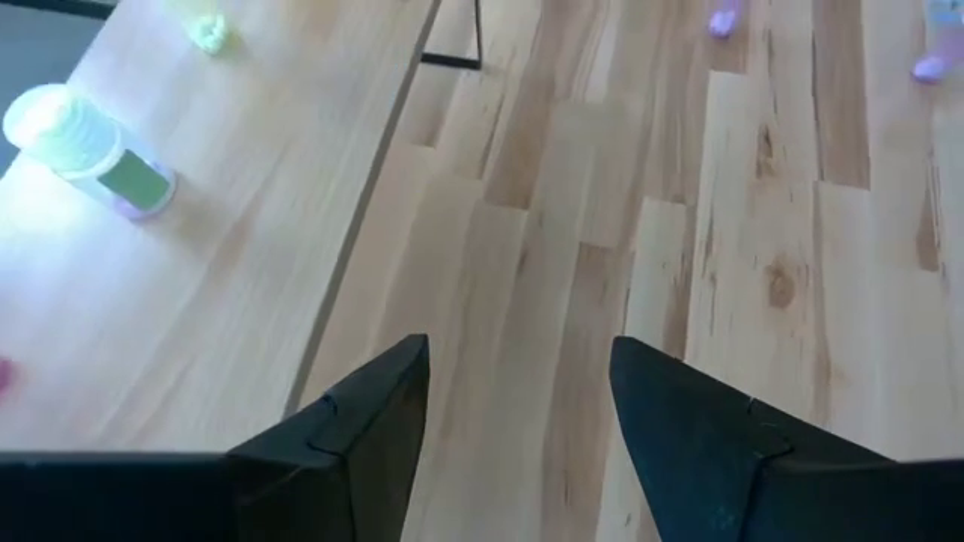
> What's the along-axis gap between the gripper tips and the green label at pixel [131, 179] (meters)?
About 0.125 meters.
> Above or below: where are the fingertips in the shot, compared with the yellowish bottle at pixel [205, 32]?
Below.
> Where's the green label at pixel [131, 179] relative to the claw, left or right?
Left.
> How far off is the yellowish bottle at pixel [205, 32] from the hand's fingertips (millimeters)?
About 286 millimeters.
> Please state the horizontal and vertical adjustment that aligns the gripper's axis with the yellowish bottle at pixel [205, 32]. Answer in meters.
0.171 meters left, then 0.092 meters up.
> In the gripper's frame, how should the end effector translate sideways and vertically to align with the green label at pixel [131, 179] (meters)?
0.172 meters left, then 0.021 meters up.
